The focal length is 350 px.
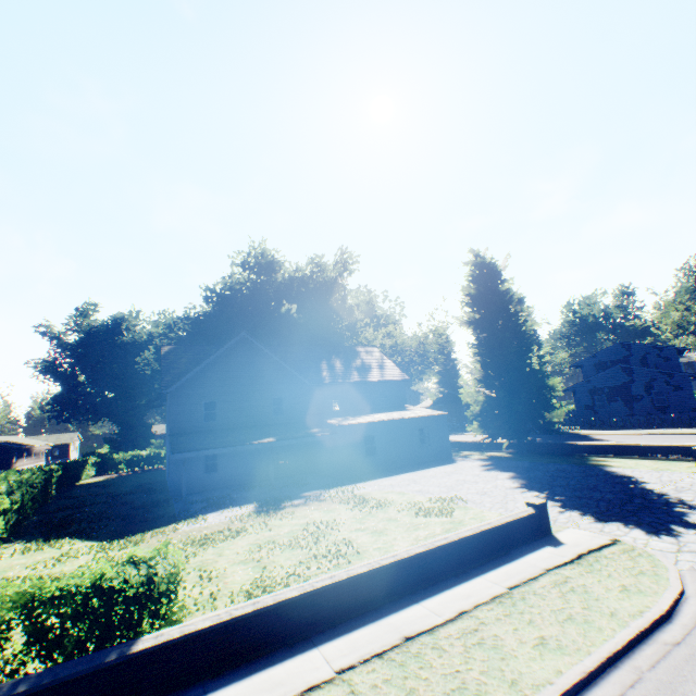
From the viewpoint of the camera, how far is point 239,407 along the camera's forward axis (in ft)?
85.6

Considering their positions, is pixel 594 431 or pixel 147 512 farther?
pixel 594 431

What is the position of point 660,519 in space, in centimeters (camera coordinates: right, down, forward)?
(923, 506, 1027)

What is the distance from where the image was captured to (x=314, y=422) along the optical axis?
27109 mm

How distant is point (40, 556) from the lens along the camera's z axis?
12914 millimetres

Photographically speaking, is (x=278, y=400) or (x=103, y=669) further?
(x=278, y=400)

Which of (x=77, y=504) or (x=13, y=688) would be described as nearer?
(x=13, y=688)

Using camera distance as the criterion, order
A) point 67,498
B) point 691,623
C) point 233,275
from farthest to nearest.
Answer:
point 233,275 > point 67,498 > point 691,623

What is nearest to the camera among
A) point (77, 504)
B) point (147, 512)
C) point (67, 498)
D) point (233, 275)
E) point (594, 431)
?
point (147, 512)

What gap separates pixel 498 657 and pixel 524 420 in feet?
71.1

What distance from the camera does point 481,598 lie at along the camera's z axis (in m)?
7.00

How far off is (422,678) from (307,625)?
237cm

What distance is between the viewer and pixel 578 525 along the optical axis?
10570 mm

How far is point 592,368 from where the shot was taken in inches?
1901

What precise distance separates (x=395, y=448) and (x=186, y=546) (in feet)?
53.6

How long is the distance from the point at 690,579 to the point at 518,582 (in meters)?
3.34

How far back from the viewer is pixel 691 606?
625 centimetres

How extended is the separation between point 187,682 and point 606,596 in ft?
24.8

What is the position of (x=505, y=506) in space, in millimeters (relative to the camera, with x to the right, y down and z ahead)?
(6015, 6057, 13320)

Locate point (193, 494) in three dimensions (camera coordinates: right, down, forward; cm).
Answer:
(-1010, 953, 2267)

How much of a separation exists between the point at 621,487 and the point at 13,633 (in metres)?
19.7

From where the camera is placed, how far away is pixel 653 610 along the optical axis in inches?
239

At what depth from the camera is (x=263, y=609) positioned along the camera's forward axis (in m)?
6.21
